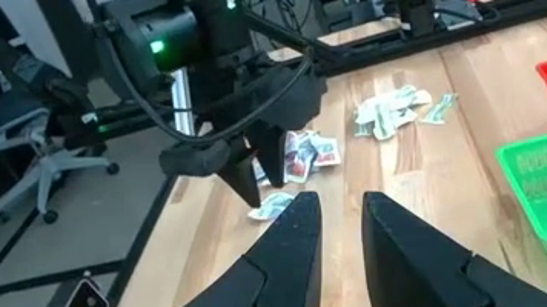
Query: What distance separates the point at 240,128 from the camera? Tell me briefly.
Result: 40.8 centimetres, roughly.
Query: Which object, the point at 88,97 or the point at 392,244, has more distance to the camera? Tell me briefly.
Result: Looks like the point at 88,97.
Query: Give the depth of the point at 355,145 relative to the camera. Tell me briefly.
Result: The depth is 58.5 centimetres.
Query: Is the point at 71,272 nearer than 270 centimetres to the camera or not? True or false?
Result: True
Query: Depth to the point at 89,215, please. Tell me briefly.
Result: Looks like 250.1 centimetres.
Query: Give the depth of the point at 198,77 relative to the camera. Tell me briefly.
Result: Its depth is about 42.1 centimetres.
